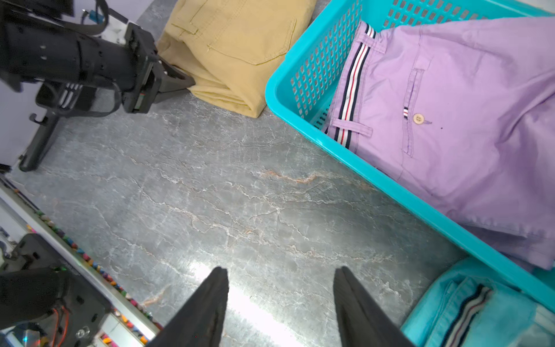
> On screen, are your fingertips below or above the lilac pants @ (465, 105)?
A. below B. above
A
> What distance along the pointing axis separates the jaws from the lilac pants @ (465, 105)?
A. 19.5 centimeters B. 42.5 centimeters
A
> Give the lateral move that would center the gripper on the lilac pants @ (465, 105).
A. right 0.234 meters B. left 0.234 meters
A
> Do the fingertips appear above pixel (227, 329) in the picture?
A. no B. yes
B
